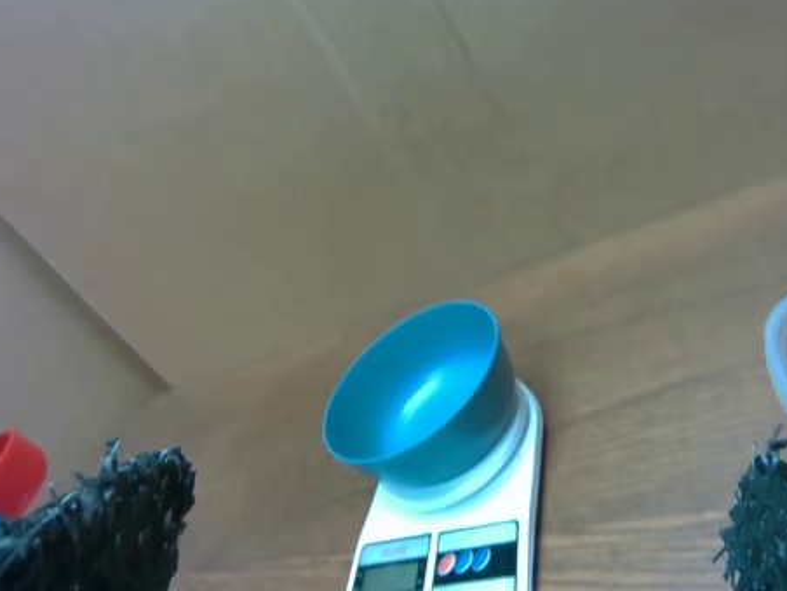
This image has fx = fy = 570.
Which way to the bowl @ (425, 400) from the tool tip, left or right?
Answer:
Left, I think.
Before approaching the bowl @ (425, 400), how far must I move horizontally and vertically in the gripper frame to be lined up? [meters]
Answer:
To line the gripper up with the bowl @ (425, 400) in its own frame, it should move 0.042 meters to the left and 0.250 meters down.
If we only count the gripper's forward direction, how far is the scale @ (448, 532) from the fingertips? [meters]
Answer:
Estimated 0.228 meters.
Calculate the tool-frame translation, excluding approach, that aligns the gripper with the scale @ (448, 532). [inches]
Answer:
You'd move 0.7 inches to the left and 10.8 inches down.
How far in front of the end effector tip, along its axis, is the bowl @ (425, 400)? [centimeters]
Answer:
Still 35.5 centimeters.
